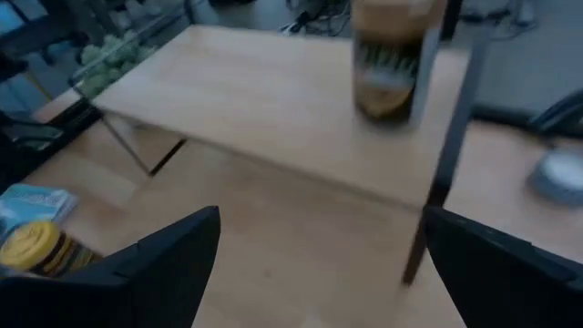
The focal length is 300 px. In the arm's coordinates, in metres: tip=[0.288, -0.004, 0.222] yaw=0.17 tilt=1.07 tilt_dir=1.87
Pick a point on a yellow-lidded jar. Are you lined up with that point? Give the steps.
Yellow-lidded jar: pixel (41, 251)
Spot straight below the gripper: below the picture
Gap right in the picture ≈ -0.289 m
Gap up in the picture ≈ 0.061 m
Picture right, in the arm's axes = (cos(yaw), sin(yaw)) = (cos(0.17), sin(0.17)) = (0.986, 0.169)
Picture up, in the arm's axes = (-sin(yaw), cos(yaw)) = (-0.169, 0.986)
Move = gap right × picture right + gap up × picture up = -0.289 × (0.986, 0.169) + 0.061 × (-0.169, 0.986) = (-0.295, 0.011) m
Goal = tip + move = (0.288, -0.004) + (-0.295, 0.011) = (-0.007, 0.007) m
Length of the move = √((-0.295)² + 0.011²) = 0.295 m
Lined up (within 0.02 m)? 0.295 ≥ 0.02, so no
